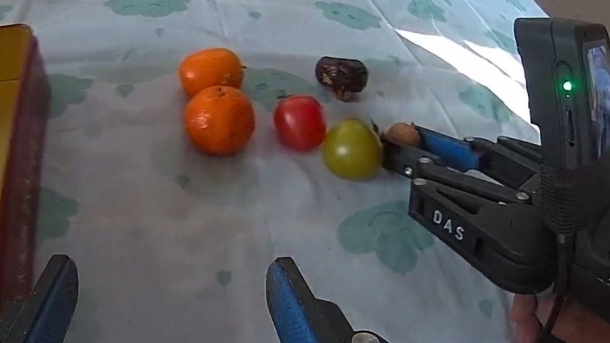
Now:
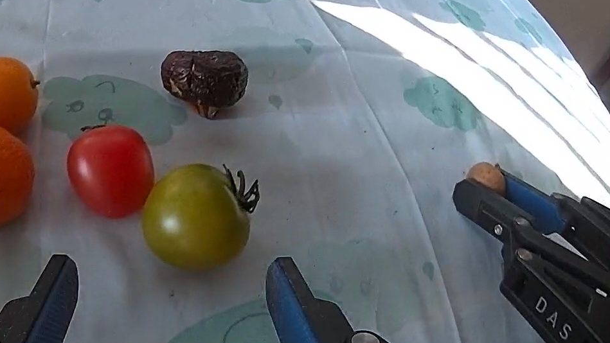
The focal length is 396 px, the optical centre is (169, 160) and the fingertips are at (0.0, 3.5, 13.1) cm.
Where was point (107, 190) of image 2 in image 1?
[303, 132]
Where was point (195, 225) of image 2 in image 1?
[358, 149]
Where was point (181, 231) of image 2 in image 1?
[350, 152]
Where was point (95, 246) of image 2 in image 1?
[291, 167]
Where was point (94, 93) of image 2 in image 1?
[271, 79]
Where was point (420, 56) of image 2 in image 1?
[469, 71]
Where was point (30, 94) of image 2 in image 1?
[241, 74]
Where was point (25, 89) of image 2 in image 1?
[238, 70]
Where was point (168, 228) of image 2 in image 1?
[340, 153]
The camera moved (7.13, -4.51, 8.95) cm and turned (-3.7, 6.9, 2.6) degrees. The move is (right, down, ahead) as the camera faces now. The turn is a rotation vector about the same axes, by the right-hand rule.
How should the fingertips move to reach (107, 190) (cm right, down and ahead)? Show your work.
In image 1: (303, 132)
Lens distortion: small
Without the rotation = (303, 132) rotated by (3.7, -6.9, -2.6) degrees = (251, 103)
Shift in x = 251 - 107 = 144 px
Pixels from centre = 251 - 169 = 82 px
Depth = (focal length · move right - pixels from centre · move ahead) / shift = (396 · 7.13 - 82 · 8.95) / 144 = (2823.48 - 733.9) / 144 = 2089.58 / 144 = 14.5 cm
Right of the camera = (x - centre x) · depth / focal length = (107 - 169) · 14.5 / 396 = -2.3 cm
Down from the camera = (y - centre y) · depth / focal length = (190 - 160) · 14.5 / 396 = 1.1 cm
From the fingertips = (right, down, depth) - fingertips = (-2.3, 1.1, 14.5) - (0.0, 3.5, 13.1) = (-2.3, -2.4, 1.4) cm
Between the fingers? no
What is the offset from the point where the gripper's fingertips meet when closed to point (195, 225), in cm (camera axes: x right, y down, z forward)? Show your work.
In image 1: (358, 149)
Lens distortion: large, but it mostly cancels out here
Without the rotation = (358, 149) rotated by (3.7, -6.9, -2.6) degrees = (302, 117)
Shift in y = 117 - 225 = -108 px
Pixels from centre = 117 - 160 = -43 px
Depth = (focal length · move down - pixels from centre · move ahead) / shift = (396 · (-4.51) - (-43) · 8.95) / (-108) = (-1785.96 - (-384.85)) / (-108) = -1401.11 / (-108) = 13.0 cm
Right of the camera = (x - centre x) · depth / focal length = (195 - 169) · 13.0 / 396 = 0.9 cm
Down from the camera = (y - centre y) · depth / focal length = (225 - 160) · 13.0 / 396 = 2.1 cm
From the fingertips = (right, down, depth) - fingertips = (0.9, 2.1, 13.0) - (0.0, 3.5, 13.1) = (0.9, -1.4, -0.1) cm
Between the fingers? maybe
